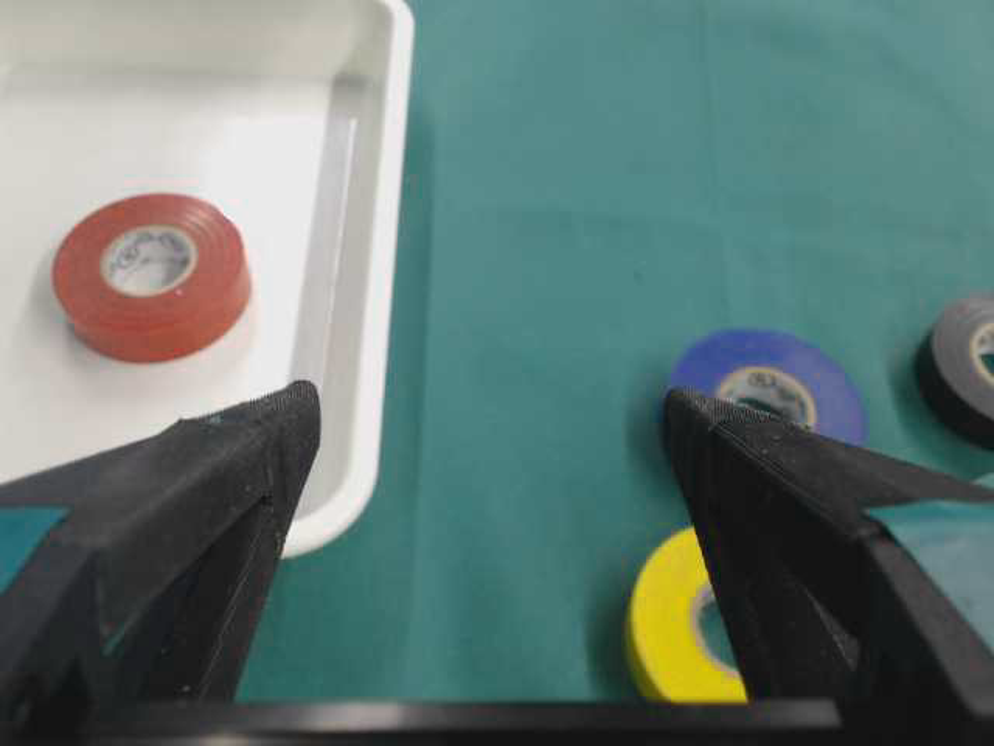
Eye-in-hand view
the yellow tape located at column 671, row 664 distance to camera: 30.9 cm
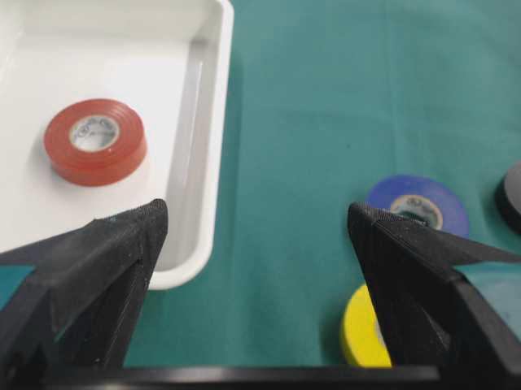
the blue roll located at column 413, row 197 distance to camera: 38.1 cm
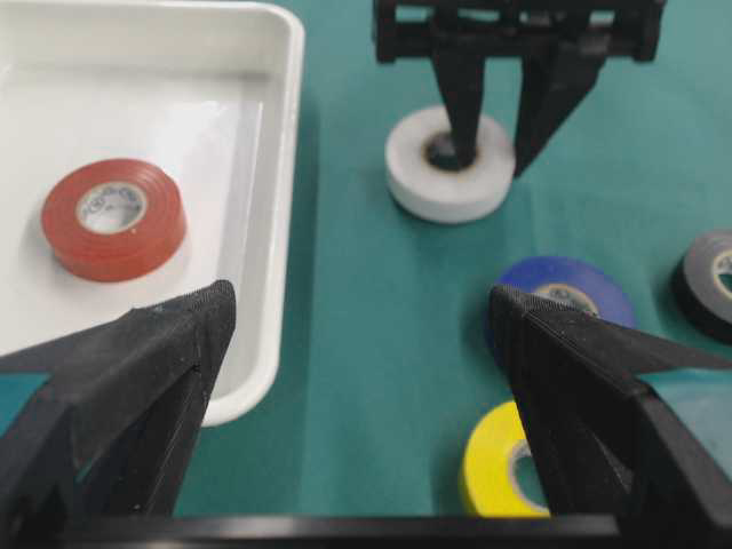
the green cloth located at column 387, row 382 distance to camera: 36.3 cm
